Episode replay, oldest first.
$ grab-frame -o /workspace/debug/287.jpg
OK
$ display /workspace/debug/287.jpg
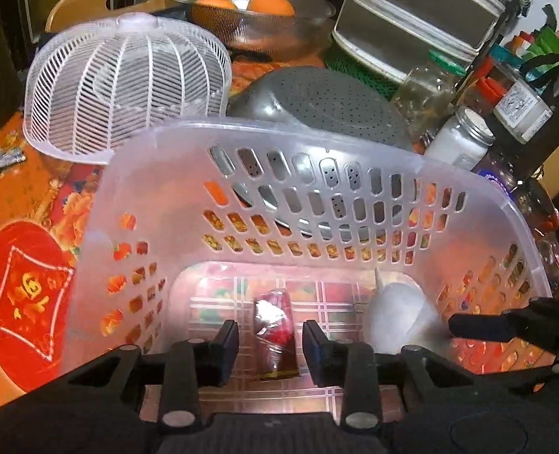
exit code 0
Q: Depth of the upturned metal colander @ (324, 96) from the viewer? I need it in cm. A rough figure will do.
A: 31
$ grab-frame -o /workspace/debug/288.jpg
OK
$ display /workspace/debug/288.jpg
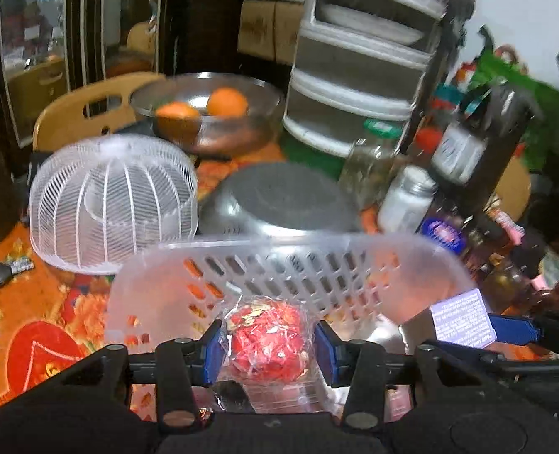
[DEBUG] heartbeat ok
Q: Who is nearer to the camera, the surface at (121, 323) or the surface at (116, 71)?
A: surface at (121, 323)
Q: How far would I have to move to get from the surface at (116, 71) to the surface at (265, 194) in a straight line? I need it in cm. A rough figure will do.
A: 122
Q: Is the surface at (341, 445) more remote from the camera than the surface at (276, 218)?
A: No.
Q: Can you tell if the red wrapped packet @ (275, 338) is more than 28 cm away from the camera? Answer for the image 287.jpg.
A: No.
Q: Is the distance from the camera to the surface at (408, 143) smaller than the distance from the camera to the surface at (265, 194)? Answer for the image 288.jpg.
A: No.
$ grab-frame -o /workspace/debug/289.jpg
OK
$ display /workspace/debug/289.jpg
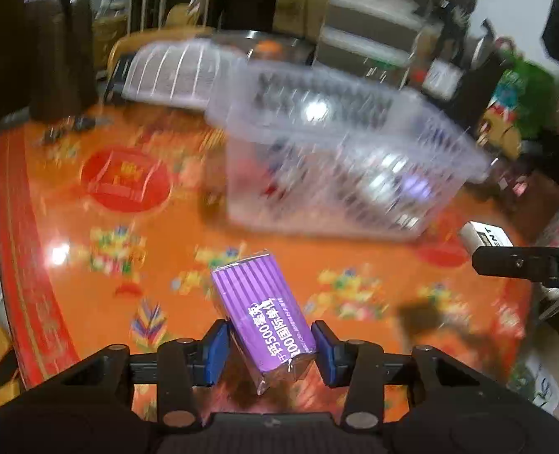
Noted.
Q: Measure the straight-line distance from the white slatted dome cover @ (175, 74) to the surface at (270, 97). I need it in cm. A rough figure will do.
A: 15
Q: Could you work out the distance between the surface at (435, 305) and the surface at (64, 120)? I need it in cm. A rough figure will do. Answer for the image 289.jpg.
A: 66
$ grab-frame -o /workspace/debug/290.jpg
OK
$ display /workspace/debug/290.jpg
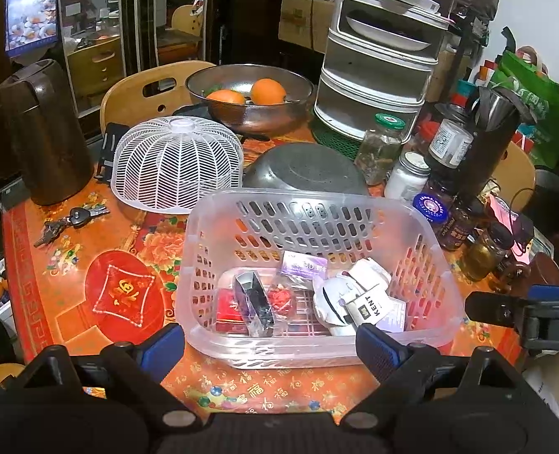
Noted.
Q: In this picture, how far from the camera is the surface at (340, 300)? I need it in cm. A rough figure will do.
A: 34
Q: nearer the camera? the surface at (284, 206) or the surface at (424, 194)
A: surface at (284, 206)
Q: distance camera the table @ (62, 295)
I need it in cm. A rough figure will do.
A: 37
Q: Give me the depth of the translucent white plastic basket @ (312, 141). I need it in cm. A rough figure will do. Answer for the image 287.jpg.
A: 17
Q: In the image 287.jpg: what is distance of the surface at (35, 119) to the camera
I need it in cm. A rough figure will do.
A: 19
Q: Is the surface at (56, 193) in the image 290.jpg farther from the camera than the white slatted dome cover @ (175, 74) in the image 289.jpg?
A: Yes.
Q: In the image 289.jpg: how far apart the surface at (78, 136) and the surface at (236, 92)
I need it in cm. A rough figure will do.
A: 28
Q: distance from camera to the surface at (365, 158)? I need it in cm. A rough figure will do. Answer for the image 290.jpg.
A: 59
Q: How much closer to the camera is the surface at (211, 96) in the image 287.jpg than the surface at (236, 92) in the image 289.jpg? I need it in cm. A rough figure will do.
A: 10
